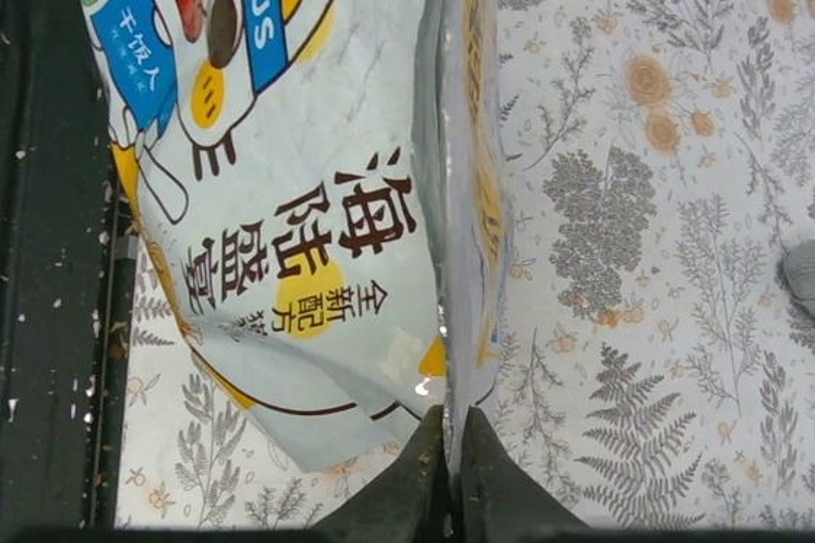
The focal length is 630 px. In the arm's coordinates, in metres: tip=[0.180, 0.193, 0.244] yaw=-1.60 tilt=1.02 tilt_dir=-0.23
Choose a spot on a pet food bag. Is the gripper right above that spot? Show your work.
Pet food bag: at (301, 98)
Spot straight below the gripper: (336, 419)
Gap right in the picture: about -0.036 m
Gap up in the picture: about 0.087 m
Picture right, in the arm's axes = (cos(yaw), sin(yaw)) = (cos(-1.60), sin(-1.60)) = (-0.029, -1.000)
Picture up, in the arm's axes = (-sin(yaw), cos(yaw)) = (1.000, -0.029)
Move = gap right * picture right + gap up * picture up = -0.036 * (-0.029, -1.000) + 0.087 * (1.000, -0.029) = (0.088, 0.033) m
New position = tip + move = (0.180, 0.193) + (0.088, 0.033) = (0.268, 0.226) m
Distance to move = sqrt(0.088^2 + 0.033^2) = 0.094 m
Lined up (within 0.02 m)? 0.094 >= 0.02, so no
